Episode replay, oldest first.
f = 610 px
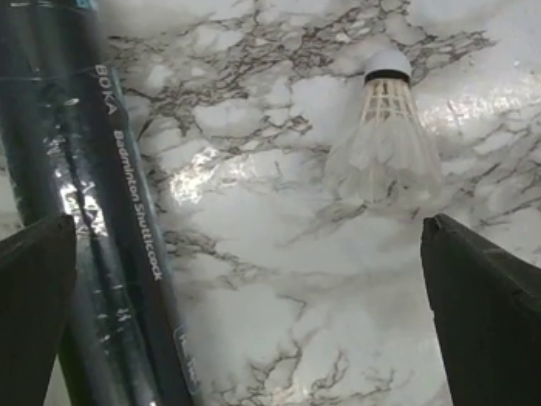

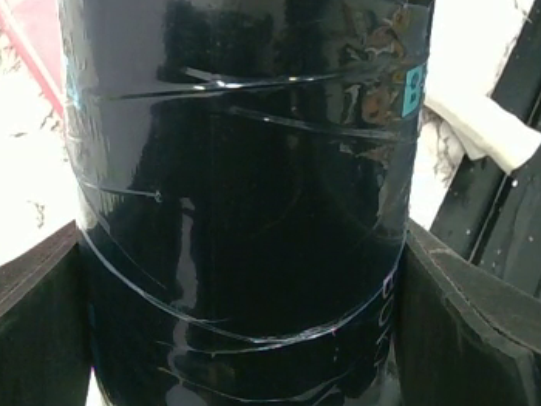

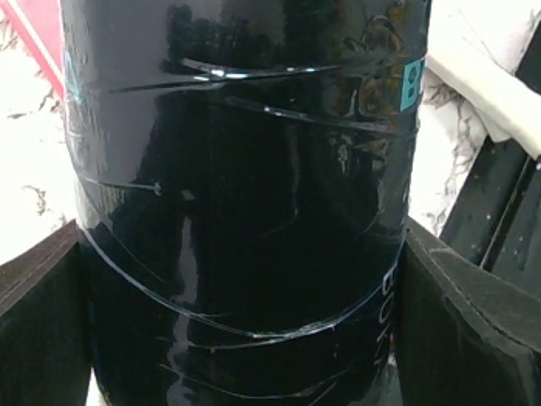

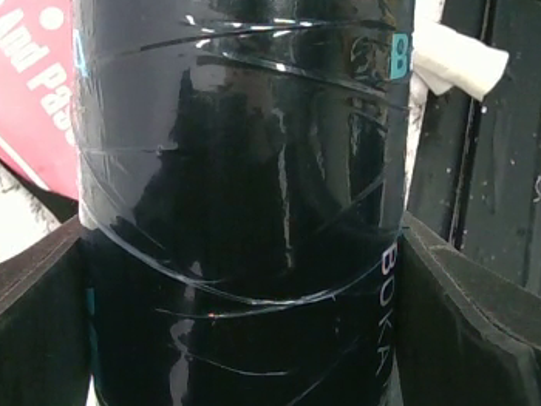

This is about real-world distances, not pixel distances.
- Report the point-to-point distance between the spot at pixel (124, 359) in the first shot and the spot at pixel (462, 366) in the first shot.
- 21.1 centimetres
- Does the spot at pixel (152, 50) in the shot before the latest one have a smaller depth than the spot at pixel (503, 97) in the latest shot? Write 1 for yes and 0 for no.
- 1
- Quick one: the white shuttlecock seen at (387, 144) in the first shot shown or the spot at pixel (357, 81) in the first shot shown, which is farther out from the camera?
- the spot at pixel (357, 81) in the first shot shown
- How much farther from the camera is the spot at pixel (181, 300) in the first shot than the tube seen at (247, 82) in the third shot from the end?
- 27.7 centimetres
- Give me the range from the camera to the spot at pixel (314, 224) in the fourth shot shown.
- 10.0 centimetres
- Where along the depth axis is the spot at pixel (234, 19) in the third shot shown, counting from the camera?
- 8.0 centimetres
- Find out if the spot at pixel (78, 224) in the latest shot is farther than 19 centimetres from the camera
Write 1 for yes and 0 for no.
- 0
